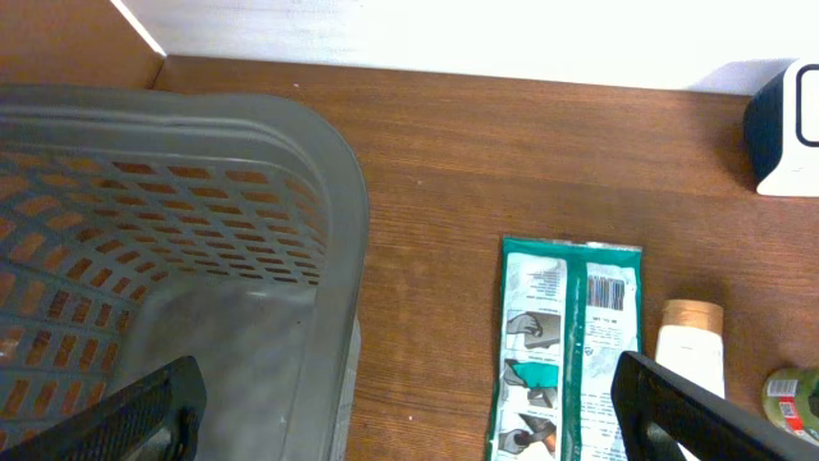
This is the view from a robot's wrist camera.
end effector lateral offset to the green packet near (570,282): Right 0.162 m.
measured fingertip distance to the grey plastic basket near (183,199): 0.232 m.
